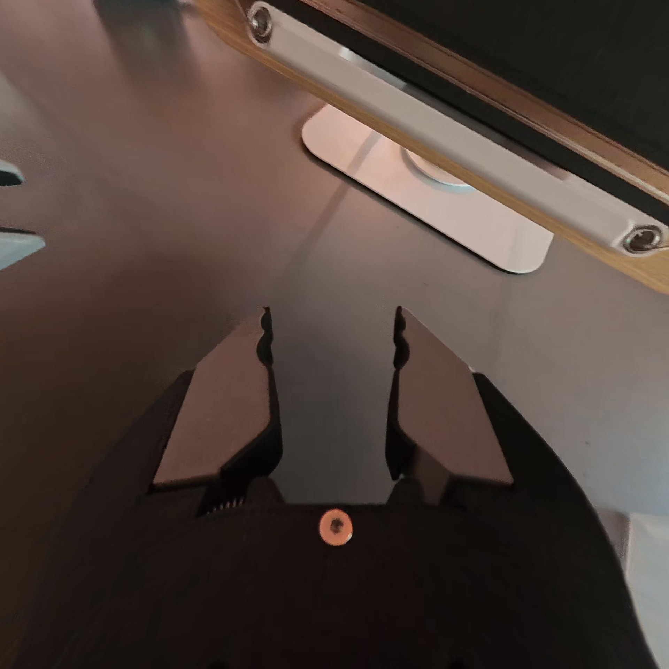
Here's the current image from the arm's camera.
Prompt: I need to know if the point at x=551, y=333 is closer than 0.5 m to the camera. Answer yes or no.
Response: Yes.

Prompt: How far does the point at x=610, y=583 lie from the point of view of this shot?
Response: 0.047 m.

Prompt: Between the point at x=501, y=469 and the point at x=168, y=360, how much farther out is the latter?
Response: 0.096 m.

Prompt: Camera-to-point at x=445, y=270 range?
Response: 0.211 m.

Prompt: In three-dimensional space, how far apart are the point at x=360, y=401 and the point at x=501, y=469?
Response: 0.106 m.

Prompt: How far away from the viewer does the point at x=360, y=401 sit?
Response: 0.167 m.

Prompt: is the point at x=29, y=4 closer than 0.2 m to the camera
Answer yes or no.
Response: No.

